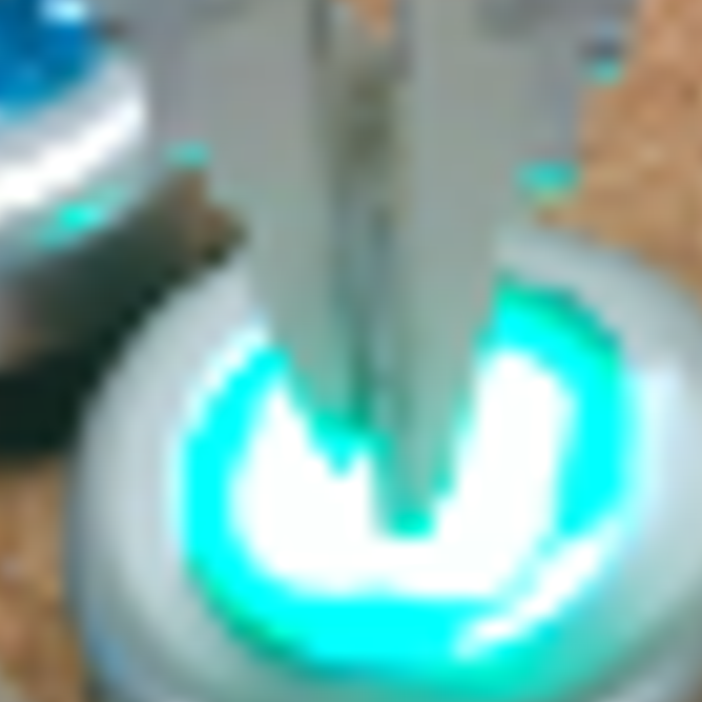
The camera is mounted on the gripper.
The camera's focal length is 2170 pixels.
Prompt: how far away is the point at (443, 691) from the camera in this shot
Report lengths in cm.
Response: 18.4 centimeters

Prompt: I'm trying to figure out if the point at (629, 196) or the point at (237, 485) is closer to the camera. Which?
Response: the point at (237, 485)

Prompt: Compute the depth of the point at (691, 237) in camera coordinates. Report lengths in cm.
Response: 25.5 centimeters

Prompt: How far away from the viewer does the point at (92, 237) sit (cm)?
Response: 22.4 centimeters

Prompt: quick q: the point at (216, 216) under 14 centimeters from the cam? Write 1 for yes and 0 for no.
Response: 0

